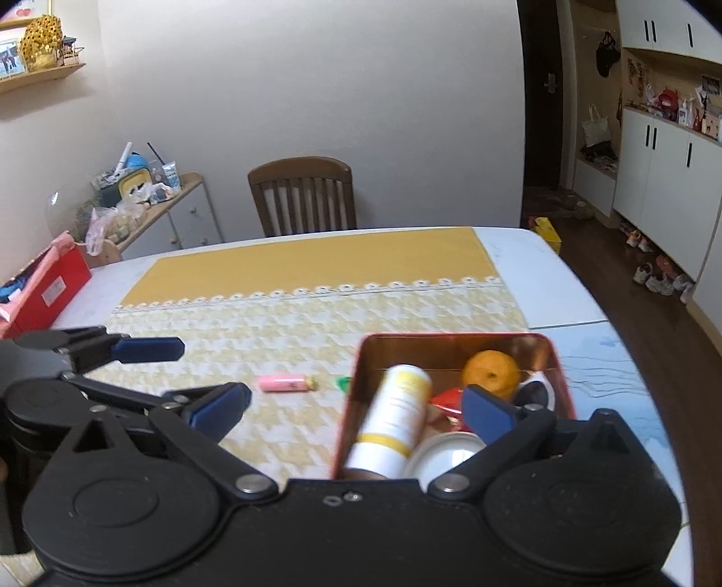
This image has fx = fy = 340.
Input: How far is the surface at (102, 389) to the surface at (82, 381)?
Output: 0.021 metres
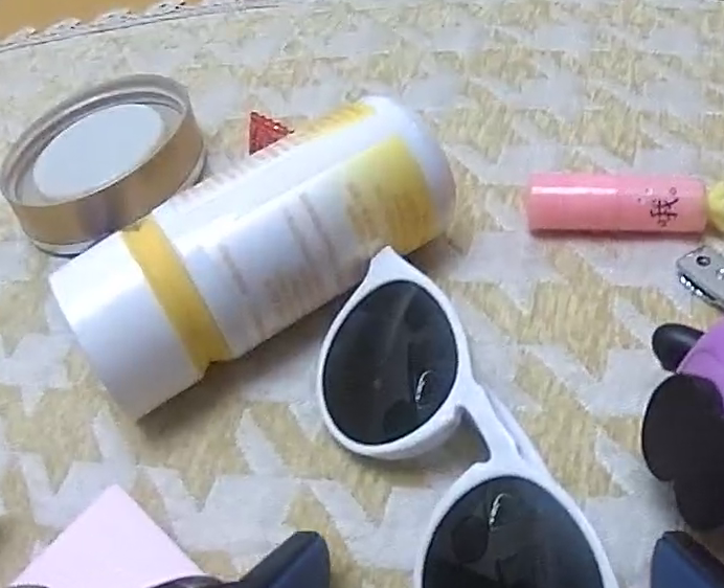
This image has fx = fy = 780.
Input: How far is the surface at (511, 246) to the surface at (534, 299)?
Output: 0.022 metres
